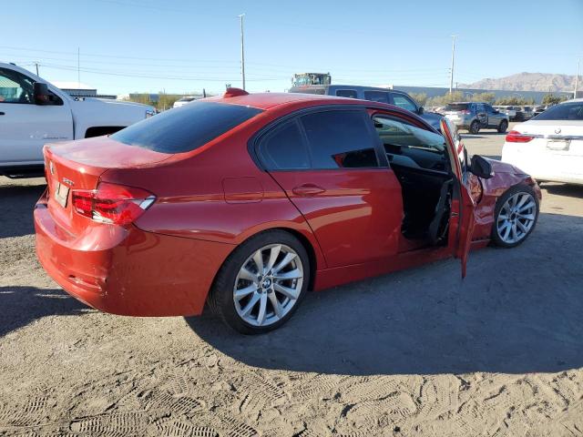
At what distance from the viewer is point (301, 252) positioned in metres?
3.46

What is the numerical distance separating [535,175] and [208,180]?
642 cm

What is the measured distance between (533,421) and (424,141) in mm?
2715

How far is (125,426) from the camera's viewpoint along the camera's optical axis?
97.0 inches

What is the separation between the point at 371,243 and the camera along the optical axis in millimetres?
3889

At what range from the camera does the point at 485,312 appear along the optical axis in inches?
151

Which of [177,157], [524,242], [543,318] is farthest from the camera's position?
[524,242]

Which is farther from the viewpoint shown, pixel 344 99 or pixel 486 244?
pixel 486 244

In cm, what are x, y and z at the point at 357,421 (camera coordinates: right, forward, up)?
(35, 257, -106)

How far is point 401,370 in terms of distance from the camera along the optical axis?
3041 mm

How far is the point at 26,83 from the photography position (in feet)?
23.6

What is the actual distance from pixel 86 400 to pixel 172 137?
5.67 feet

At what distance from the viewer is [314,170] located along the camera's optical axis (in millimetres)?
3512

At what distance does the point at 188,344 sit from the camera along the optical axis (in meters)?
3.26

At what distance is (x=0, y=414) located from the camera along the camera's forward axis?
2510 mm

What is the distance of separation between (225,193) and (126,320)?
4.29 ft

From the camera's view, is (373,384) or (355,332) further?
(355,332)

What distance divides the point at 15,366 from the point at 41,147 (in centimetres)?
515

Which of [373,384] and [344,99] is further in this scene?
[344,99]

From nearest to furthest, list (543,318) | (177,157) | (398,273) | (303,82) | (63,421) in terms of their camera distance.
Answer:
(63,421) < (177,157) < (543,318) < (398,273) < (303,82)

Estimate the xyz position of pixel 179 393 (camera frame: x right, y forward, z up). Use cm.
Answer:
(-62, 274, -98)

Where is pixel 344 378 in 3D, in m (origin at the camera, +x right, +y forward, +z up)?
(0.32, 2.93, -0.96)

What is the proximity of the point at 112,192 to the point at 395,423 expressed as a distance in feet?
6.51
